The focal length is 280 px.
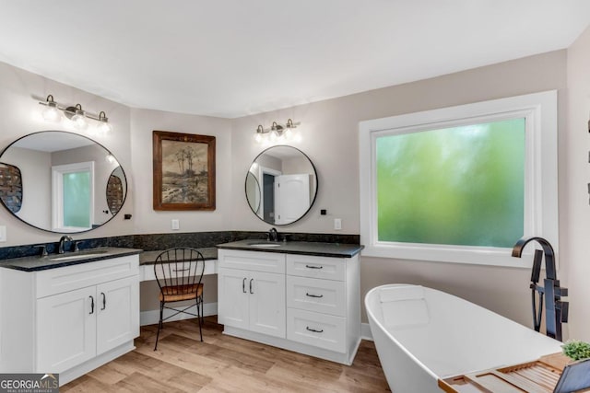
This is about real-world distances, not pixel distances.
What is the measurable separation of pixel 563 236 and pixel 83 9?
140 inches

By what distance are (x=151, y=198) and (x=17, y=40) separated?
173cm

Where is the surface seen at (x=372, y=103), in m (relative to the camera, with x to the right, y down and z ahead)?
(0.78, -0.94, 2.77)

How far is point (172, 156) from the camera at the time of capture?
329 cm

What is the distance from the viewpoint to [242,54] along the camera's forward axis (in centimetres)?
213

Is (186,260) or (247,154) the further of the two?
(247,154)

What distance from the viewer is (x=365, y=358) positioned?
241cm

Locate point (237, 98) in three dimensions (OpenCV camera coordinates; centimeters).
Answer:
(-62, -106, 296)

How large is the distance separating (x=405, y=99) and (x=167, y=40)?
2072mm

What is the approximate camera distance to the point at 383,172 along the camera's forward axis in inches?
110

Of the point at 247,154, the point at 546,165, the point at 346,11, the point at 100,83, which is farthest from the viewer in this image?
the point at 247,154

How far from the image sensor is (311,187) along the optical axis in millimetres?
3043

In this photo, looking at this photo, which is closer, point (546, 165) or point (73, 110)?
point (546, 165)

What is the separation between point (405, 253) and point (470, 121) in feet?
4.27

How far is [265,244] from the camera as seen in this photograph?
3.05 m

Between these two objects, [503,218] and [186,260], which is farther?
[186,260]

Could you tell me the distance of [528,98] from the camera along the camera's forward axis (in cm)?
216

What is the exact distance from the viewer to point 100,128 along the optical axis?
2830 mm

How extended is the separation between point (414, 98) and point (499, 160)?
2.96ft

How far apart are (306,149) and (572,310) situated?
2564mm

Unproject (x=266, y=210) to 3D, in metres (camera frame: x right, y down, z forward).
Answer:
(-0.34, 0.17, 3.31)

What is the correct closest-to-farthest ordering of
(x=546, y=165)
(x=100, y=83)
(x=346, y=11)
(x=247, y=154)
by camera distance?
1. (x=346, y=11)
2. (x=546, y=165)
3. (x=100, y=83)
4. (x=247, y=154)

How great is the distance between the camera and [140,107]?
10.4 ft
